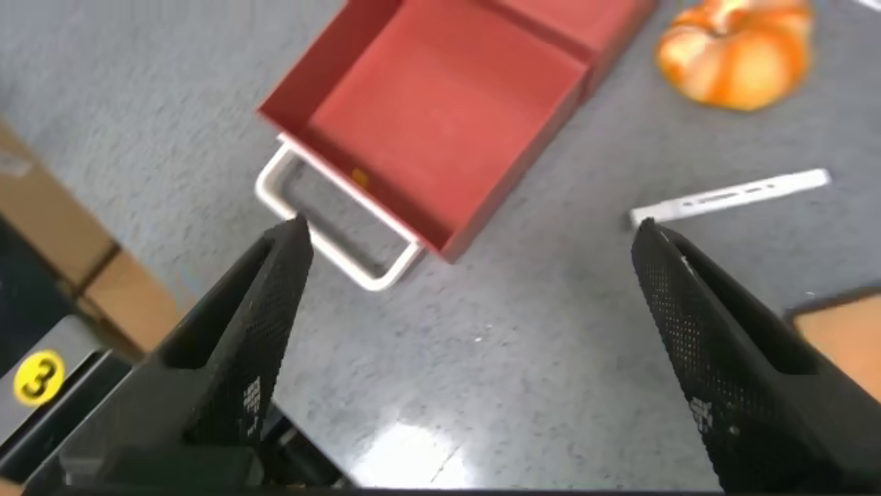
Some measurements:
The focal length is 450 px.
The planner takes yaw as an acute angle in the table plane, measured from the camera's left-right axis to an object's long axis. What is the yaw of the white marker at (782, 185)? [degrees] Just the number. 11
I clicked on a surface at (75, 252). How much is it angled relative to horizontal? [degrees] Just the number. 13
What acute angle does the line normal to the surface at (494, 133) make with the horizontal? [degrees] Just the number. 85
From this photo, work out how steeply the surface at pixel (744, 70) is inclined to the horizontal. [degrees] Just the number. 31
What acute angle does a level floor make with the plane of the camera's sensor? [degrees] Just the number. 16
